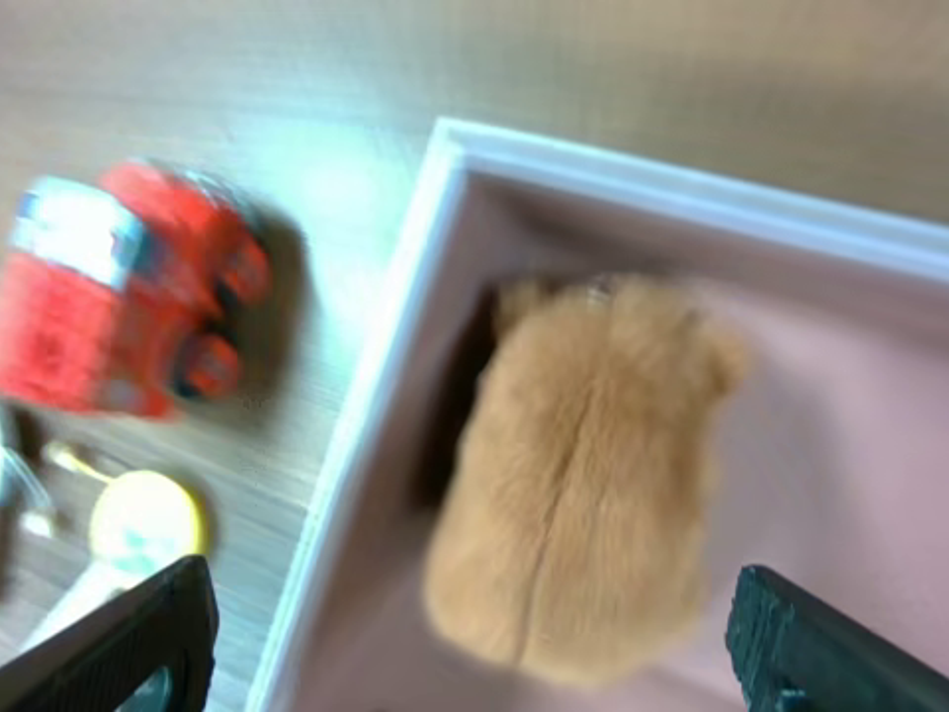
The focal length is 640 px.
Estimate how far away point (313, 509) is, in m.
0.258
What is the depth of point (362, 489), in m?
0.163
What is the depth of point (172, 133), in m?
0.299
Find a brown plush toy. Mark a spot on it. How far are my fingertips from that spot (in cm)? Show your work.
Where the fingertips would meet: pixel (483, 589), depth ≈ 9.5 cm
Brown plush toy: pixel (578, 475), depth ≈ 14.1 cm
Forward = object depth - fingertip depth = 14.1 - 9.5 = 4.6 cm
Right of the fingertips ≈ 2.1 cm
Down from the fingertips ≈ -0.8 cm
Total distance = √(forward² + right² + down²) = √(4.6² + 2.1² + (-0.8)²) = 5.1 cm
